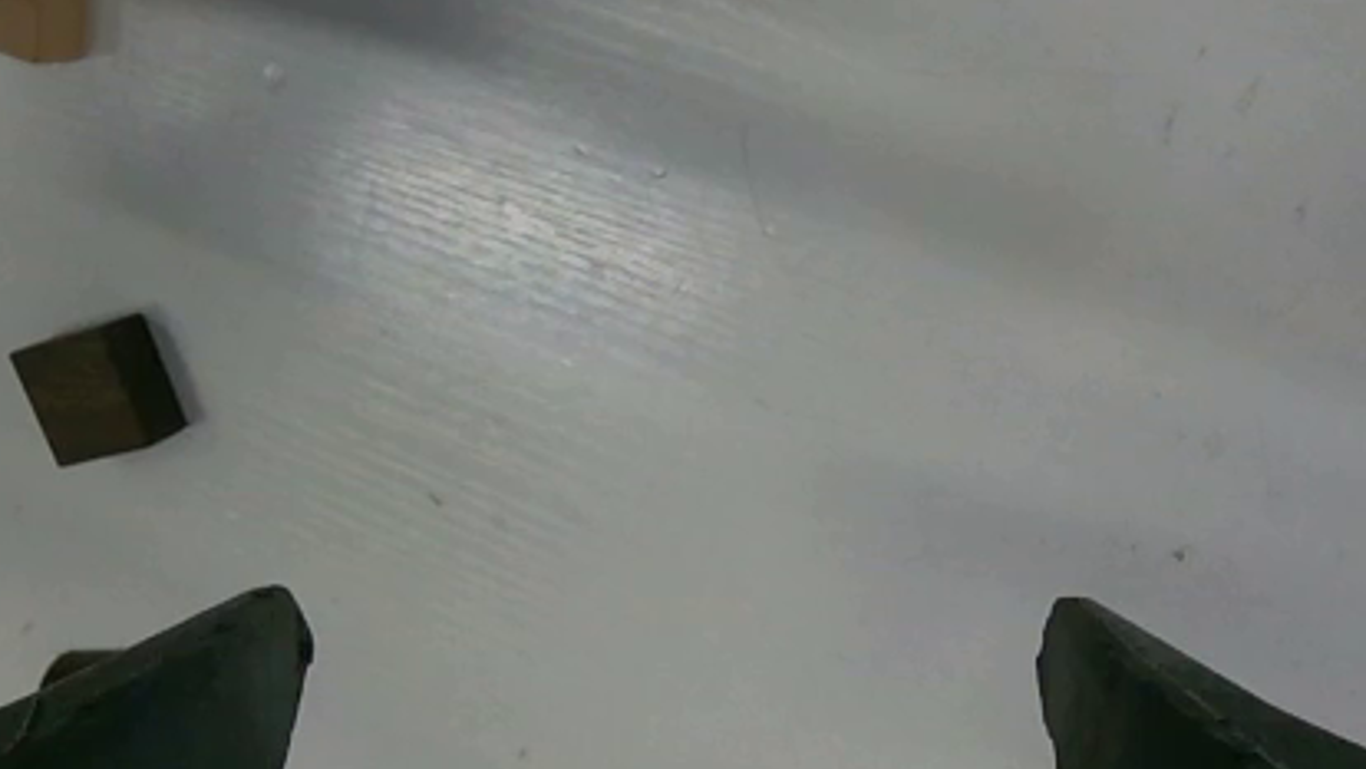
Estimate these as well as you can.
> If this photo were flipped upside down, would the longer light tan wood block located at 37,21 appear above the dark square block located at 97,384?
no
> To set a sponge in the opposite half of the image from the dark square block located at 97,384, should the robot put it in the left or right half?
right
